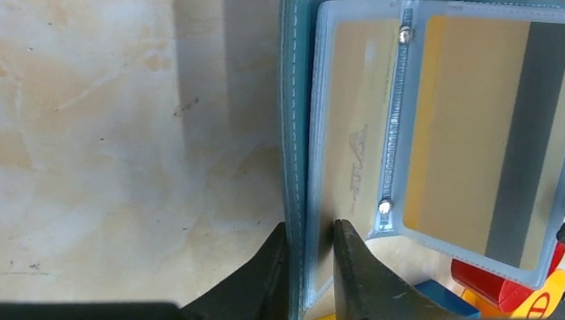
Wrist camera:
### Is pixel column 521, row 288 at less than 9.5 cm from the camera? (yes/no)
No.

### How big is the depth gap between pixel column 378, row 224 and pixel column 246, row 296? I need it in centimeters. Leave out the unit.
9.4

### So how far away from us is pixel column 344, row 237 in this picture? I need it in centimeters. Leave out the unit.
12.3

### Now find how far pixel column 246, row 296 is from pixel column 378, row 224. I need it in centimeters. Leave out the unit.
10.4

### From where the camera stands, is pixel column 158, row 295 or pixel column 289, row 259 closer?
pixel column 289, row 259

